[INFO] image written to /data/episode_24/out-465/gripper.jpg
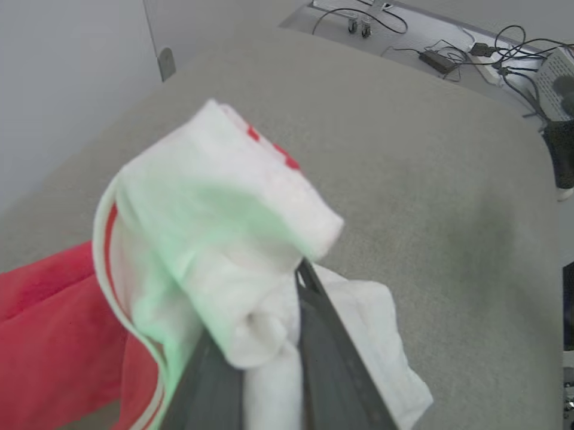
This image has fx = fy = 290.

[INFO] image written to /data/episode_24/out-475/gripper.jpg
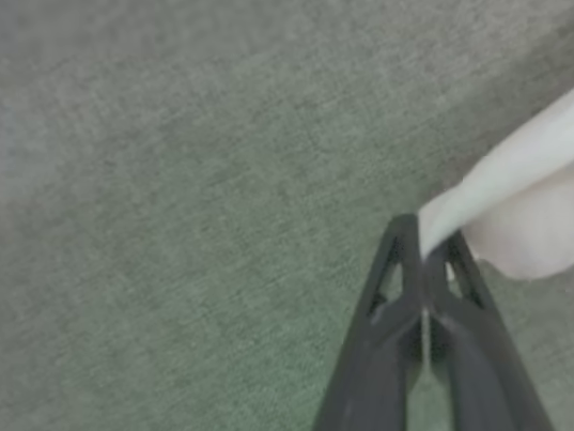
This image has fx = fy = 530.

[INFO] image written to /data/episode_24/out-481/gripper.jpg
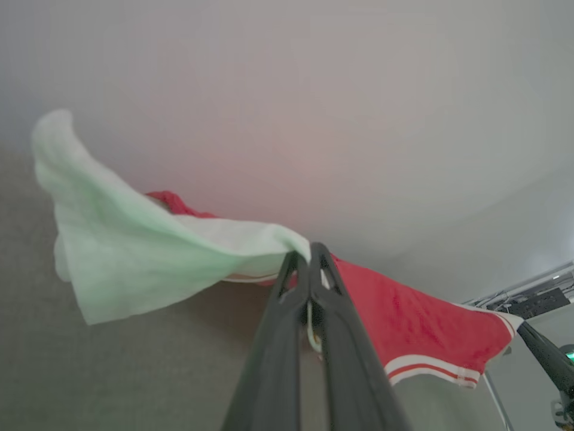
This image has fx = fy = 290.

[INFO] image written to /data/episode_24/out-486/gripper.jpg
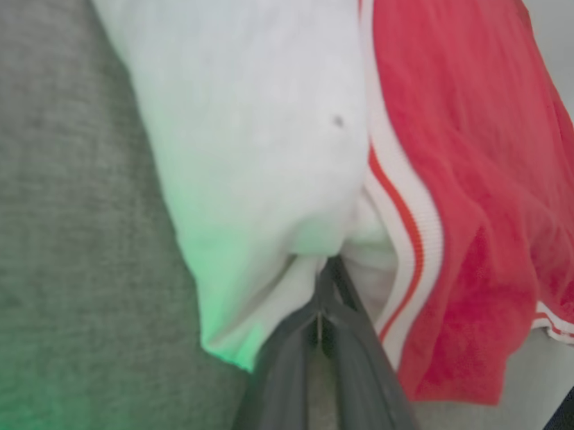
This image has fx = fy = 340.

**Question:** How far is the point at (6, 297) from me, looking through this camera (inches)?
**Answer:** 2.2

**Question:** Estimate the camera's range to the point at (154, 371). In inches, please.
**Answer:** 2.7

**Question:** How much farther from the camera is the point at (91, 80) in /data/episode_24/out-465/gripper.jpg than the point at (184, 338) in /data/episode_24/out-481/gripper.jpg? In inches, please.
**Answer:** 6.1

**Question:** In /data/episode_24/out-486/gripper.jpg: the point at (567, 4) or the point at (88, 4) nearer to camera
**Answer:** point at (88, 4)

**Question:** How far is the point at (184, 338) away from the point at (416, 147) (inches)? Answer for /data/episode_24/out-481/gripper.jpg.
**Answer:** 14.0

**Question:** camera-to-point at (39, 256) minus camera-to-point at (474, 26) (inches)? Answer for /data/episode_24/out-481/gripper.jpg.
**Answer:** -3.2

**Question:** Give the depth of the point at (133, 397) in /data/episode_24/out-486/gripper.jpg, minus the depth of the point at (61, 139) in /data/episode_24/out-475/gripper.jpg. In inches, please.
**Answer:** -3.2

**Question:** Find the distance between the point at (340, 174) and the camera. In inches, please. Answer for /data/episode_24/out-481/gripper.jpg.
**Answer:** 16.1

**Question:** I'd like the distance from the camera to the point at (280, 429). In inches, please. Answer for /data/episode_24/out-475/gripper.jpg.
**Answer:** 5.4

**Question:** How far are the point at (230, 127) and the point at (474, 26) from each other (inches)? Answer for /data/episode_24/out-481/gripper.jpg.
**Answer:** 10.8

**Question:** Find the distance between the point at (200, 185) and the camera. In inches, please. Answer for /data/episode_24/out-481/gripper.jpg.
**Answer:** 15.0

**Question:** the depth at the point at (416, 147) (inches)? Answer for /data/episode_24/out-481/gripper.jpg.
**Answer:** 15.4

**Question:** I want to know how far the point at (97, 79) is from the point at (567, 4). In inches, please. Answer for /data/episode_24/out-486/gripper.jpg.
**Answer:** 36.9

